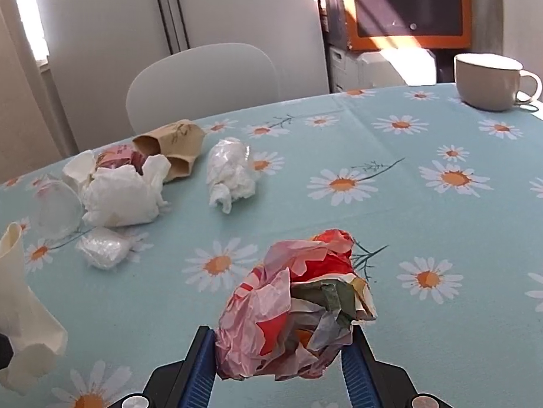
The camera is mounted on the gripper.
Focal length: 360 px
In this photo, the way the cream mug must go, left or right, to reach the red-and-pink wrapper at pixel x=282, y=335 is left.
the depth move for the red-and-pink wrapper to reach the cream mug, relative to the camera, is farther
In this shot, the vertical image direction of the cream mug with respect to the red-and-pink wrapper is up.
